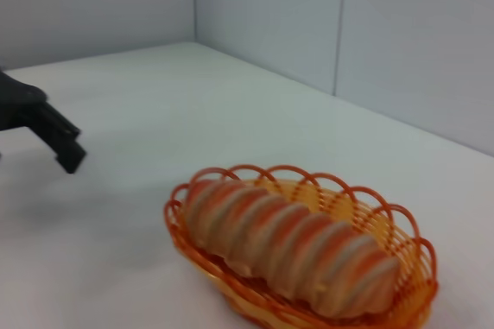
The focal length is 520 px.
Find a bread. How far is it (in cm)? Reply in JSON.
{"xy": [313, 259], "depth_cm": 29.7}
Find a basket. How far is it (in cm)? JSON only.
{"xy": [249, 296], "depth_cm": 28.3}
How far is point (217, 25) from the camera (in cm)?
93.8
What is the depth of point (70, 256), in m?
0.392
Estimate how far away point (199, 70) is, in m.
0.840
